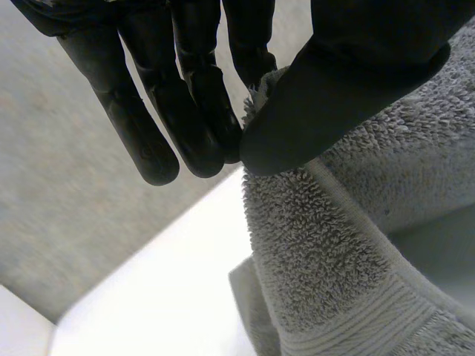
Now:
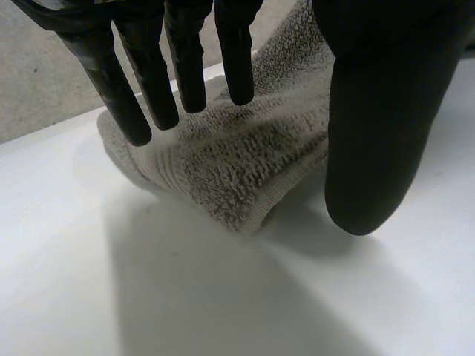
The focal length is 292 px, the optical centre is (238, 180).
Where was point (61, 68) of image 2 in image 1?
[162, 187]
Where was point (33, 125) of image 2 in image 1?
[152, 233]
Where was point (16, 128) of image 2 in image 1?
[142, 239]
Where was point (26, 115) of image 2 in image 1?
[146, 227]
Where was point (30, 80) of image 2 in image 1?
[145, 203]
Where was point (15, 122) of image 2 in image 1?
[141, 234]
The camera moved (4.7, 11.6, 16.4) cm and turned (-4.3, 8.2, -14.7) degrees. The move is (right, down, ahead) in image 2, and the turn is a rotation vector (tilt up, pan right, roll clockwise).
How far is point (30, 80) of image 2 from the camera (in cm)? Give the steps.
Same point in image 1: (145, 203)
Lens distortion: small
Without the rotation = (145, 203) rotated by (4.3, -8.2, 14.7) degrees = (97, 151)
Parallax in y = 151 - 80 = 71 px
Pixels from centre = 151 - 180 = -29 px
Depth = (focal length × move down - pixels from centre × move ahead) / parallax = (292 × 11.6 - (-29) × 16.4) / 71 = (3387.2 - (-475.6)) / 71 = 3862.8 / 71 = 54.4 cm
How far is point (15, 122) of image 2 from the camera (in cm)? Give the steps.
Same point in image 1: (141, 234)
Lens distortion: small
Without the rotation = (141, 234) rotated by (4.3, -8.2, 14.7) degrees = (85, 181)
Parallax in x = 85 - 15 = 70 px
Pixels from centre = 85 - 238 = -153 px
Depth = (focal length × move right - pixels from centre × move ahead) / parallax = (292 × 4.7 - (-153) × 16.4) / 70 = (1372.4 - (-2509.2)) / 70 = 3881.6 / 70 = 55.5 cm
